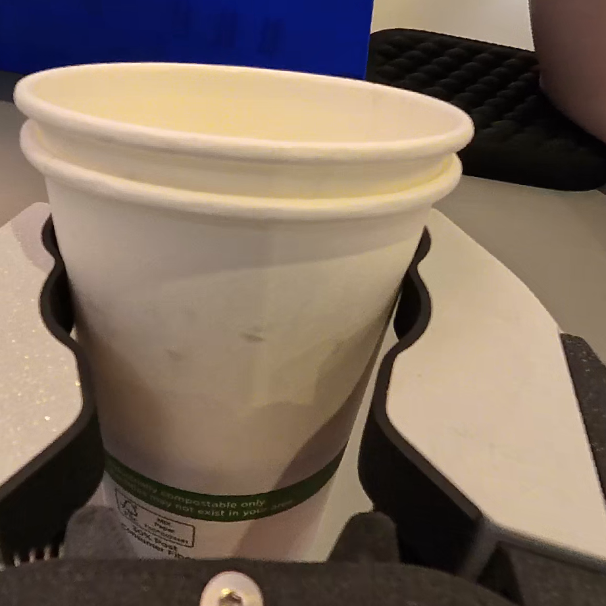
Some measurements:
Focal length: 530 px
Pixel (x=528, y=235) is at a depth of 333 millimetres.
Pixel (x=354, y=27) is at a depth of 254 millimetres.
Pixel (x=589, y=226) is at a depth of 349 millimetres.
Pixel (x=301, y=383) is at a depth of 99 millimetres.
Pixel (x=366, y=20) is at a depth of 251 millimetres.
